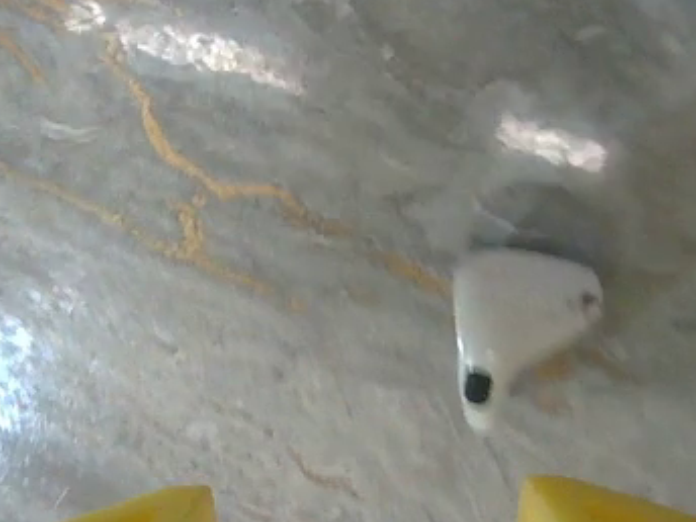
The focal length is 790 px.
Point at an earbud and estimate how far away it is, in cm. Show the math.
Pixel: (525, 304)
Endpoints: (455, 271), (542, 358)
Size in the image = sqrt((542 - 455)**2 + (358 - 271)**2) = 123 px
True size ~ 1.5 cm
Distance = focal length * true size / size in the image = 790 * 1.5 / 123 = 9.6 cm
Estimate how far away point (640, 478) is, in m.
0.112
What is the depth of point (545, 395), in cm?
10.8
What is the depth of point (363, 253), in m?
0.102
